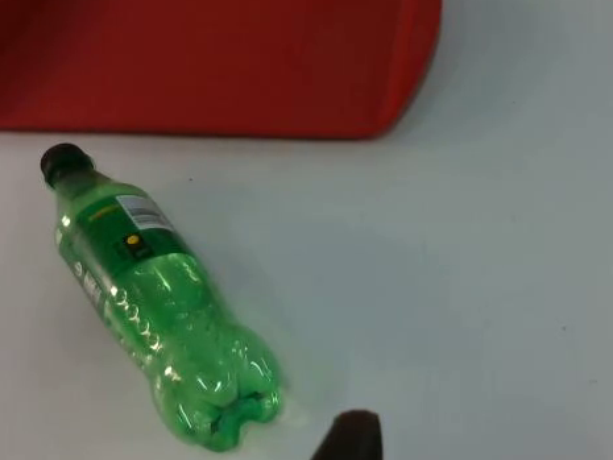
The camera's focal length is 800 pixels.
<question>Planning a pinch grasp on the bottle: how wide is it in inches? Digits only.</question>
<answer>2</answer>
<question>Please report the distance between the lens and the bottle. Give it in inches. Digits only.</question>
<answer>16</answer>
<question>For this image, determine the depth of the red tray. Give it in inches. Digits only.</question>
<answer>26</answer>
